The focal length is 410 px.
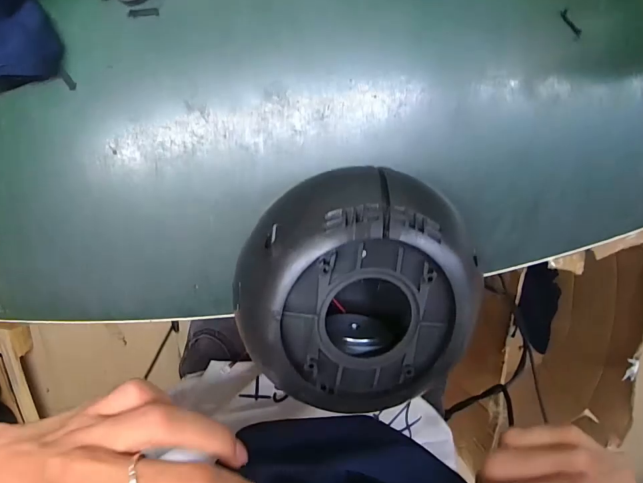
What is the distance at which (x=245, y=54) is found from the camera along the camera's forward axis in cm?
23.8

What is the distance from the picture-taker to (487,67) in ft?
0.794

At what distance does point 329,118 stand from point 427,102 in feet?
0.214

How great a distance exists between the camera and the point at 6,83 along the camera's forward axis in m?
0.235

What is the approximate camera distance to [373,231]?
0.558ft

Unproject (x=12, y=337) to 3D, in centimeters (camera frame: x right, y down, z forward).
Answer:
(-99.2, 36.5, 104.6)

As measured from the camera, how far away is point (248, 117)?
0.808ft

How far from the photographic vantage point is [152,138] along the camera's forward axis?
0.812ft

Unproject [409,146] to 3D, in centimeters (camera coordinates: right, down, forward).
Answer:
(5.6, -5.8, 25.1)

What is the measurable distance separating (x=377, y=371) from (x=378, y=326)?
3.6cm

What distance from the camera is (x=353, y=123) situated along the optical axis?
248mm

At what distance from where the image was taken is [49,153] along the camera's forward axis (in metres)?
0.249

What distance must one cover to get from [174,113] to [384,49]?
0.143m

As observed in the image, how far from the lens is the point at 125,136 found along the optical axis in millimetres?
248

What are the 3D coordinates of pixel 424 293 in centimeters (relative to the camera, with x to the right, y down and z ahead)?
(4.7, 2.4, 18.1)

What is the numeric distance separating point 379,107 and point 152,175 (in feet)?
0.509

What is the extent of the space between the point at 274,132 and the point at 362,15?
0.097 meters

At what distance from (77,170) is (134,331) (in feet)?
3.288
